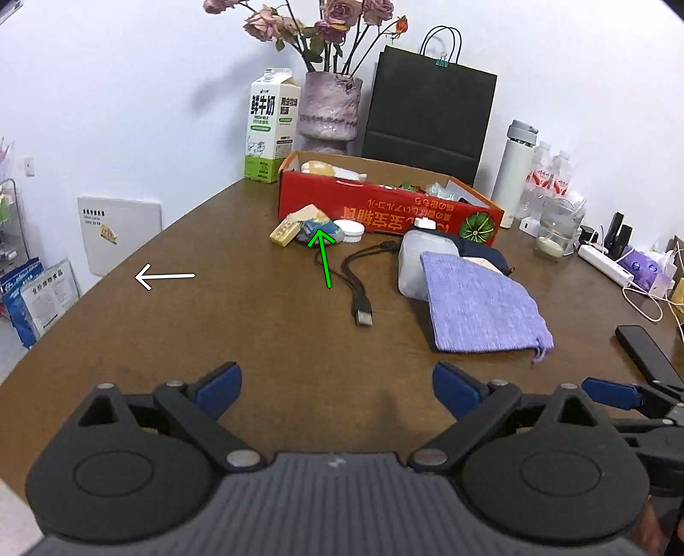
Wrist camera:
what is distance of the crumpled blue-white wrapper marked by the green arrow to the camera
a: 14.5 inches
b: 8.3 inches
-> a
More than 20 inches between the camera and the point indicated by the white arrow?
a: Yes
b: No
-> b
